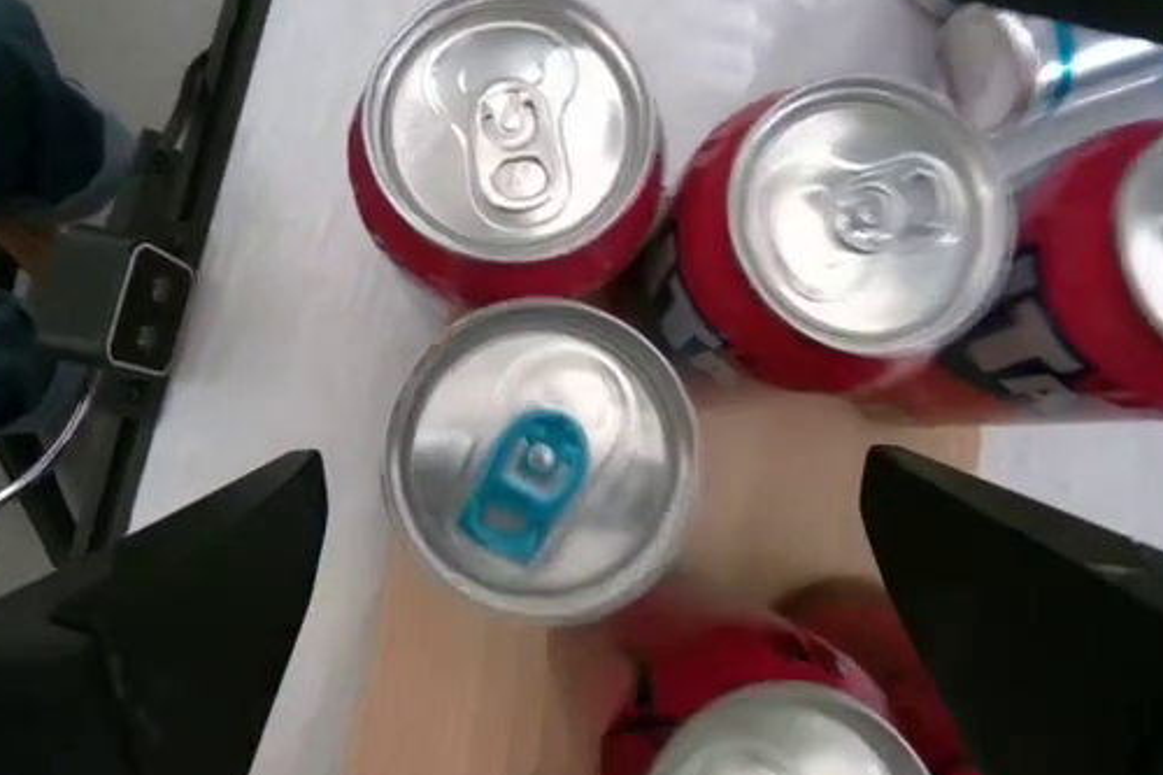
(1) Not the length, the width: how wide is the silver can @ [543, 468]? Tell me briefly.
Solution: Just about 5.1 cm.
(2) In terms of distance to the camera, which is greater: the red can @ [1122, 333] or the silver can @ [543, 468]? Answer in a sentence.
Solution: My answer is the red can.
